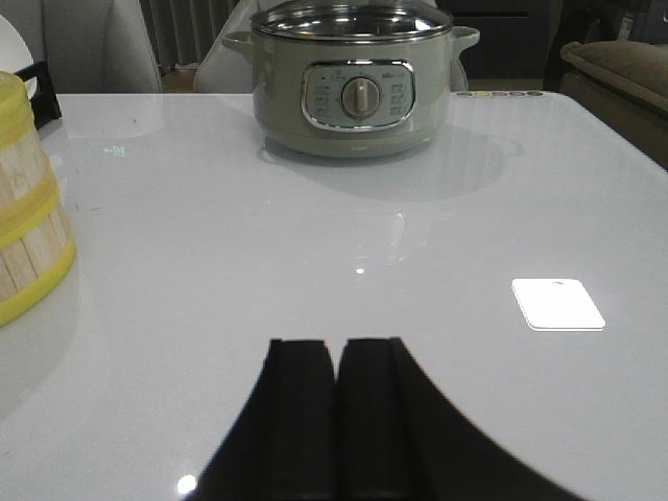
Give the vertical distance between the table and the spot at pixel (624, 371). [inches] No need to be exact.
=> 0 inches.
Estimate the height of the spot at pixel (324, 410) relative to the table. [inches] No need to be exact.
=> 7 inches.
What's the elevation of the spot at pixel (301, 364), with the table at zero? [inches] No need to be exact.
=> 7 inches.
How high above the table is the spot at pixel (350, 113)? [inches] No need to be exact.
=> 3 inches.
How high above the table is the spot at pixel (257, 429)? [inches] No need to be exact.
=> 7 inches.
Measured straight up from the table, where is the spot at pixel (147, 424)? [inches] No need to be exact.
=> 0 inches.
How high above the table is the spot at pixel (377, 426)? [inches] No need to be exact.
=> 7 inches.
